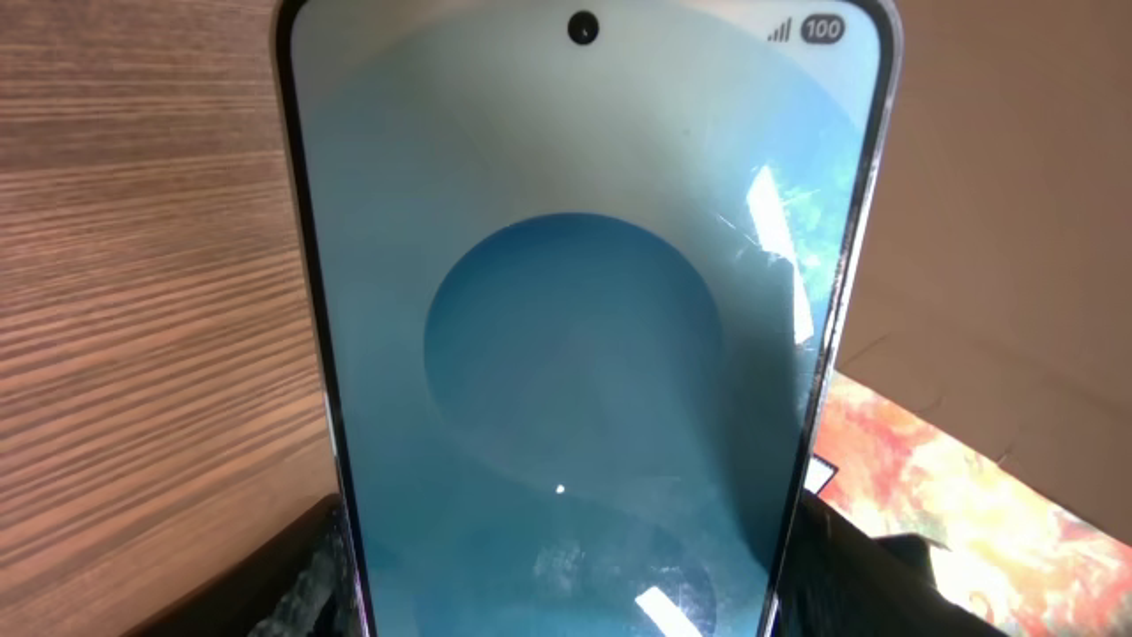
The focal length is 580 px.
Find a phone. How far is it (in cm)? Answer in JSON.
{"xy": [584, 167], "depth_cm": 7.3}
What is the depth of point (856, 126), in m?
0.070
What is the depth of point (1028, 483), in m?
0.726
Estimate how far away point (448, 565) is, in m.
0.095
